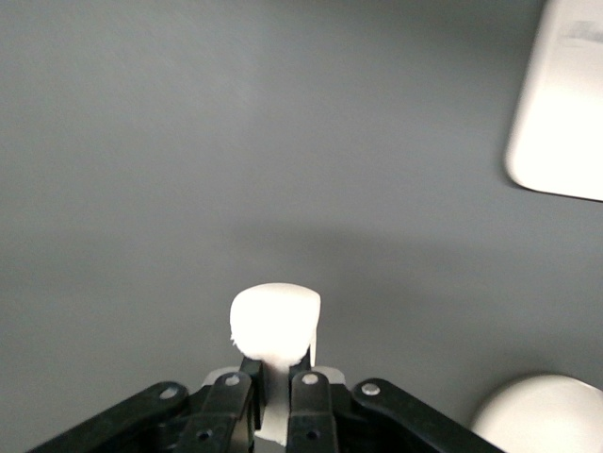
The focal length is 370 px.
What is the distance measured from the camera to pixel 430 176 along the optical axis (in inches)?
16.18

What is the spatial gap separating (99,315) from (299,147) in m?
0.294

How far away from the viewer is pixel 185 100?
14.49 inches

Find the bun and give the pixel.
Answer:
[275, 320]

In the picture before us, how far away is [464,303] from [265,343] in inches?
15.17

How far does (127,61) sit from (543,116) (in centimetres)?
44.4

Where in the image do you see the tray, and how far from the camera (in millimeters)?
[561,105], 403 millimeters

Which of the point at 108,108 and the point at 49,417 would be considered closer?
the point at 108,108

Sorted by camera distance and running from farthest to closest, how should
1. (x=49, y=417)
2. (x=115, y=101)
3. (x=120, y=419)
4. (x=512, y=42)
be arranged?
(x=49, y=417) → (x=512, y=42) → (x=115, y=101) → (x=120, y=419)

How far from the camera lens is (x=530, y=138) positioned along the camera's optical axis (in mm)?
408

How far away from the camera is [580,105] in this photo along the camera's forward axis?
40.4cm

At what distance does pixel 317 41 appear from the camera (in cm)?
36.7

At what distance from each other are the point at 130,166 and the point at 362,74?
0.851ft

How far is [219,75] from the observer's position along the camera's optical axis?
0.366m

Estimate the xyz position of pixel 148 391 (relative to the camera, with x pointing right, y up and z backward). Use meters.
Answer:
(-0.049, -0.050, -0.113)

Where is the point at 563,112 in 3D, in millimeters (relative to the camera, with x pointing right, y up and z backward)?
(291, 132, -405)

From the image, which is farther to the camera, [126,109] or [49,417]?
[49,417]

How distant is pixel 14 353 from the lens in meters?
0.412

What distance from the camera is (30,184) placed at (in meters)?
0.372
